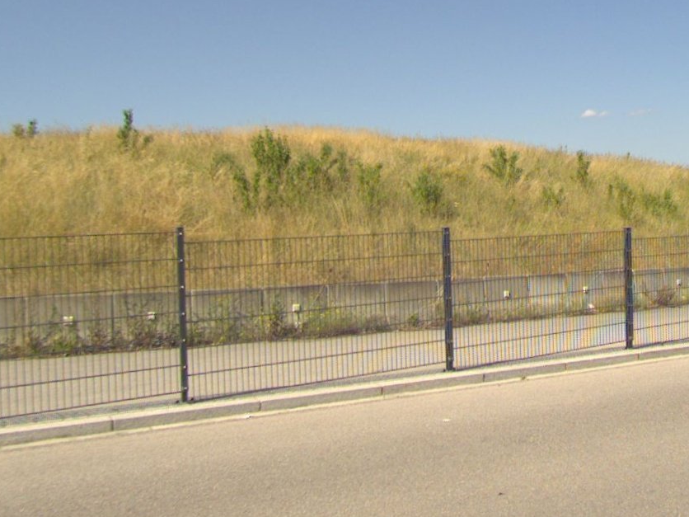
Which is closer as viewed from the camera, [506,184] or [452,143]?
[506,184]

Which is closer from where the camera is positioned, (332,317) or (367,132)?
(332,317)

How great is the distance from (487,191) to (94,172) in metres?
10.7

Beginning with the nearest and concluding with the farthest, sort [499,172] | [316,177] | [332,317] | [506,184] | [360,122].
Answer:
[332,317] → [316,177] → [506,184] → [499,172] → [360,122]

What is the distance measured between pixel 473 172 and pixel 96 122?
40.2ft

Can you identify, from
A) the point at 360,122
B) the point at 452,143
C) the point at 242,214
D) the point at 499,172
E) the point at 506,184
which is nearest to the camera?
the point at 242,214

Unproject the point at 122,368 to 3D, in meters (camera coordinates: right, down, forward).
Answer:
(-2.33, 1.12, 9.26)

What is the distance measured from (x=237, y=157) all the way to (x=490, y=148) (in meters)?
13.4

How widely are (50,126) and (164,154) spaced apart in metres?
3.10

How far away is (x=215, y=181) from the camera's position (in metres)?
19.5

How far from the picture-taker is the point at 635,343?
8969 millimetres

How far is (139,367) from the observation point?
9.37 metres

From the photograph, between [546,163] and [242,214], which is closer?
[242,214]

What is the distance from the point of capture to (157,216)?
1621 cm

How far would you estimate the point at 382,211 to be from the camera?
20.9 metres

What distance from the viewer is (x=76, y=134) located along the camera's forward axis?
2325 centimetres

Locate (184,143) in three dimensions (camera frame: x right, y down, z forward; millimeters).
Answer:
(-4764, -3391, 25628)

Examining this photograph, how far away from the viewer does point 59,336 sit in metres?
10.6

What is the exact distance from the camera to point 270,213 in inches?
734

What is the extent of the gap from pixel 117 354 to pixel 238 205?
864cm

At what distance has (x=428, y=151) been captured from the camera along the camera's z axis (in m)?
29.0

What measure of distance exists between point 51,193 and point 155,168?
2.54 m

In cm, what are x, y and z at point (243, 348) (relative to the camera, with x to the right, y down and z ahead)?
(-125, 110, 1079)
